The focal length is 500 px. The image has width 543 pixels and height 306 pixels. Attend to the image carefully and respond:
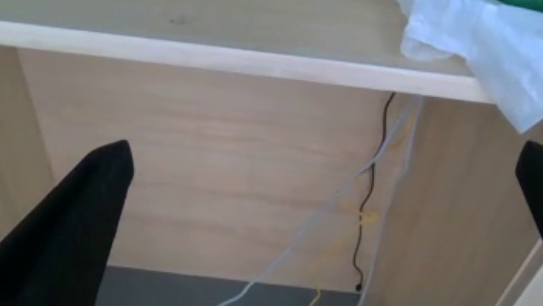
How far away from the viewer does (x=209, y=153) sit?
975 millimetres

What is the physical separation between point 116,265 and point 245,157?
1.669 feet

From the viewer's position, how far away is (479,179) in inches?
22.93

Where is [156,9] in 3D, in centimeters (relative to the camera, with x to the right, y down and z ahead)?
(-8.1, -10.1, 36.6)

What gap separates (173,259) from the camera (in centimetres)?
120.6

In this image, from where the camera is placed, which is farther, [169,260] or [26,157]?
[169,260]

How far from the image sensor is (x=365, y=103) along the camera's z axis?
86.9 centimetres

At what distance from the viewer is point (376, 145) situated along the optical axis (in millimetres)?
923

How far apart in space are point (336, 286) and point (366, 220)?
0.845 ft

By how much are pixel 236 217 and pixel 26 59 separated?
1.637ft

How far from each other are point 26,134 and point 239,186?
0.403 meters

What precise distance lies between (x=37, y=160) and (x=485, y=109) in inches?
31.67

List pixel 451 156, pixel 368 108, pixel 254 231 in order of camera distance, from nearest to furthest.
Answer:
1. pixel 451 156
2. pixel 368 108
3. pixel 254 231

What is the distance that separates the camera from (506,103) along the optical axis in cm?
30.8

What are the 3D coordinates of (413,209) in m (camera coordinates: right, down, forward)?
(0.237, 0.096, 0.826)

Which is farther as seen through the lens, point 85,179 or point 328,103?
point 328,103

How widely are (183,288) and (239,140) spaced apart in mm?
456

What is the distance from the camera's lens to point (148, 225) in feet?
3.715

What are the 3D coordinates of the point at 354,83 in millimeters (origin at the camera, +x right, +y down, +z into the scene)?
(56, -45, 334)

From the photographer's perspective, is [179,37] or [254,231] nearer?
[179,37]

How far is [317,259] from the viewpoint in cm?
113.8

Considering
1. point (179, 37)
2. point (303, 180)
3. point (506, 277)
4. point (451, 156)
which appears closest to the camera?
point (179, 37)

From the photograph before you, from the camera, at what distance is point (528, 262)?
46.0 centimetres
